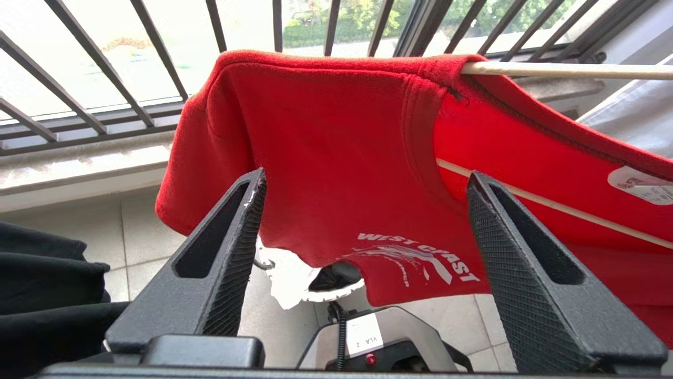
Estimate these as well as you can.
Report the depth value at the basket @ 295,286. ~0.902 m
How far into the scene is the spot at 158,262, counting from the camera? ~1.258 m
Let me check the distance from the basket @ 295,286 to the spot at 158,262. ~0.650 m
